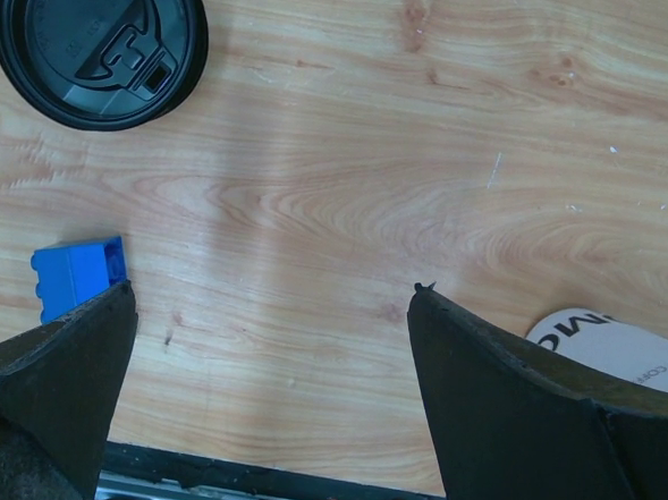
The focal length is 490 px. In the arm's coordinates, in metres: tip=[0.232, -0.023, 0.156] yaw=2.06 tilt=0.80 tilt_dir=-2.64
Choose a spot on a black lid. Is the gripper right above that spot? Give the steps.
Black lid: pixel (99, 23)
Going straight down, the gripper lands at: (275, 244)
Offset right in the image ≈ -0.084 m
Offset up in the image ≈ 0.110 m
Image right, in the arm's axes = (cos(yaw), sin(yaw)) = (cos(2.06), sin(2.06)) = (-0.470, 0.883)
Image up, in the arm's axes = (-sin(yaw), cos(yaw)) = (-0.883, -0.470)
Move = offset right × image right + offset up × image up = -0.084 × (-0.470, 0.883) + 0.110 × (-0.883, -0.470) = (-0.058, -0.126) m
Goal = tip + move = (0.232, -0.023) + (-0.058, -0.126) = (0.174, -0.149) m
Length of the move = √((-0.058)² + (-0.126)²) = 0.139 m
Lined up (within 0.02 m)? 0.139 ≥ 0.02, so no
